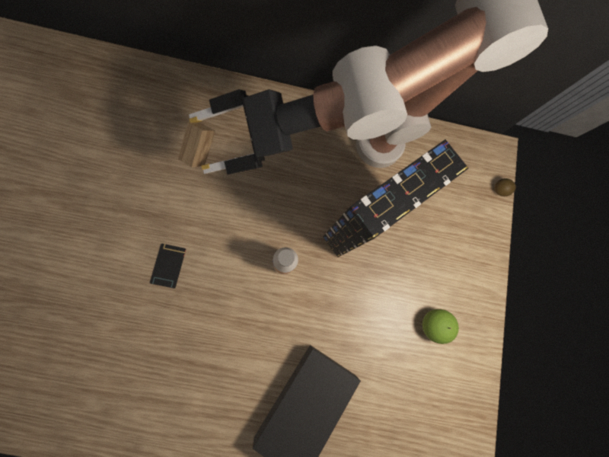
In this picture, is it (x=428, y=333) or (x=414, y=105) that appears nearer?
(x=414, y=105)

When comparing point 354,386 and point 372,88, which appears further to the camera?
point 354,386

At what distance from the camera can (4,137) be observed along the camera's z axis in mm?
717

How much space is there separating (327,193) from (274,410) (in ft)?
1.495

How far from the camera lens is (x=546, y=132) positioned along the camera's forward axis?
1.772m

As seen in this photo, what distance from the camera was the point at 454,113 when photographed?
0.881 meters

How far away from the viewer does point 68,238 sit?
2.269 feet

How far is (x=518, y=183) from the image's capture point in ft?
5.581

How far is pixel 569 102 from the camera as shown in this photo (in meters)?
1.526

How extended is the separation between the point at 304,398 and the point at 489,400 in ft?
1.327

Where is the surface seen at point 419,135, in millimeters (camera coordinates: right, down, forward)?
(224, -181, 655)

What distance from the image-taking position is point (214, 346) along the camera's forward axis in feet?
2.230

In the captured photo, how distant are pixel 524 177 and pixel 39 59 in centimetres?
197.5

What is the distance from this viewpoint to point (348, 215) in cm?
50.7

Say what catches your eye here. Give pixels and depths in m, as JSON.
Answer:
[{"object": "ball", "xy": [505, 187], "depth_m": 0.762}, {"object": "box", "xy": [395, 199], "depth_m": 0.483}, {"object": "card", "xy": [167, 266], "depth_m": 0.699}, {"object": "bottle", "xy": [285, 260], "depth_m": 0.600}]

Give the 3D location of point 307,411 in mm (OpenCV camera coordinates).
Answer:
(6, 342, 626)

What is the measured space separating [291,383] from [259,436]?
104 millimetres

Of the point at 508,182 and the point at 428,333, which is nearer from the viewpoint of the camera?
the point at 428,333
